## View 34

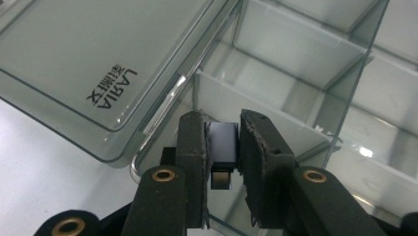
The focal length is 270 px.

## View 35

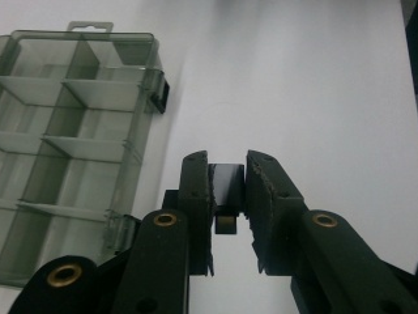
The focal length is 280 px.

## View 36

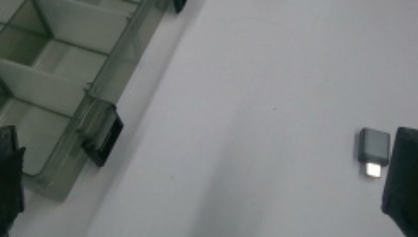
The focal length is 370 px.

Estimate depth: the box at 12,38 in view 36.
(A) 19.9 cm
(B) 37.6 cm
A
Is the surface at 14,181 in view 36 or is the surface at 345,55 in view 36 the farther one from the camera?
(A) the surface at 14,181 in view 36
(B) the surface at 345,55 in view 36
B
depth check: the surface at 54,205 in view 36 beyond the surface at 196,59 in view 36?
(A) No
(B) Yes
A
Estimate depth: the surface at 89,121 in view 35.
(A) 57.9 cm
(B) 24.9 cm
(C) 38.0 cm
B
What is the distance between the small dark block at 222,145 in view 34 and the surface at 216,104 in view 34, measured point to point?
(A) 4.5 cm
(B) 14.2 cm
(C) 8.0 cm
A
